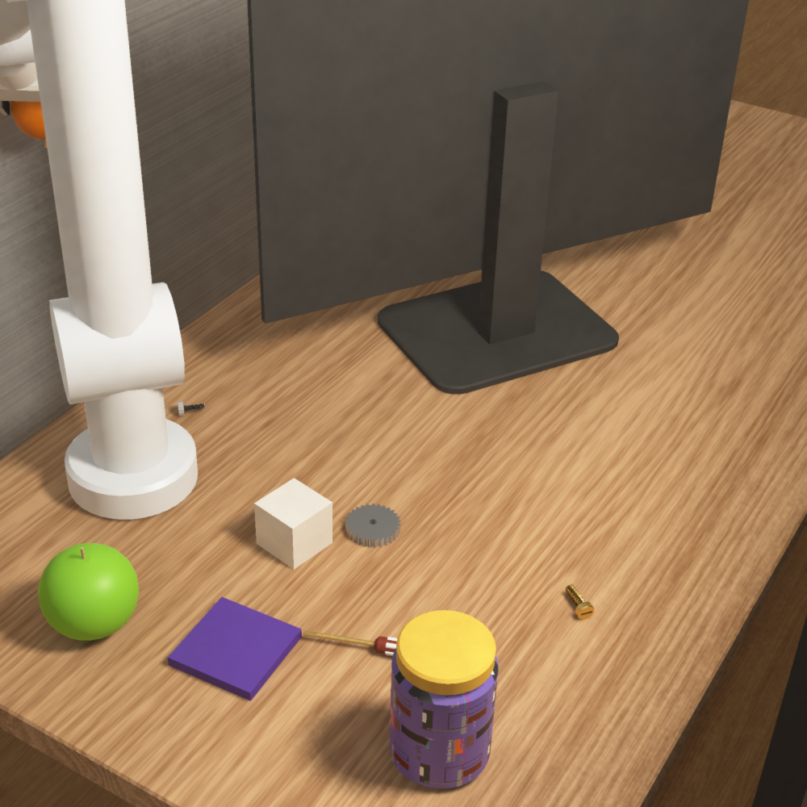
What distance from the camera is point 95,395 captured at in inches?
43.47

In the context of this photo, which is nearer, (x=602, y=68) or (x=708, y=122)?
(x=602, y=68)

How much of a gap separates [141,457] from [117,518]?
2.29 inches

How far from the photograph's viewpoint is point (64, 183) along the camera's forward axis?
39.49 inches

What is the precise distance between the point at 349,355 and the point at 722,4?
510 mm

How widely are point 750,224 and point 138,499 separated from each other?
0.864 m

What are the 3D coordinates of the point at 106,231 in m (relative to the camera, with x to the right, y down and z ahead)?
(-0.227, -0.132, 1.023)

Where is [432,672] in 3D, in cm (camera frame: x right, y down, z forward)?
(1.9, 17.9, 88.8)

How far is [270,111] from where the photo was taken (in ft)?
3.777

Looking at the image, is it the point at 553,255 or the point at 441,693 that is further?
the point at 553,255

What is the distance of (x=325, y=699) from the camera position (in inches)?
39.90

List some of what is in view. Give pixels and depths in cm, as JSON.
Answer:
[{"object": "bolt", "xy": [188, 407], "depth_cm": 129.3}]

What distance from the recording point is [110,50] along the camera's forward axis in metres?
0.945

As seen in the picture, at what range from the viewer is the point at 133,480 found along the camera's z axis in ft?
3.808

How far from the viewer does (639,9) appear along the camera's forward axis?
127.7 centimetres

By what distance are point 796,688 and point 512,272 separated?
831mm

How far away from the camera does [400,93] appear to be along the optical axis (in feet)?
3.946

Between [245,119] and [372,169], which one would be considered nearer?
[372,169]
